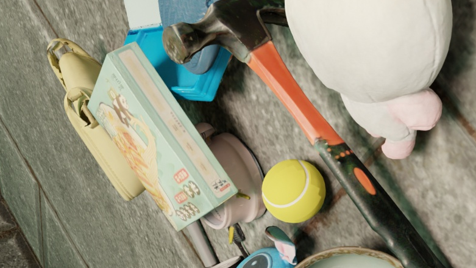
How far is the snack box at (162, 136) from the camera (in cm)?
64.2
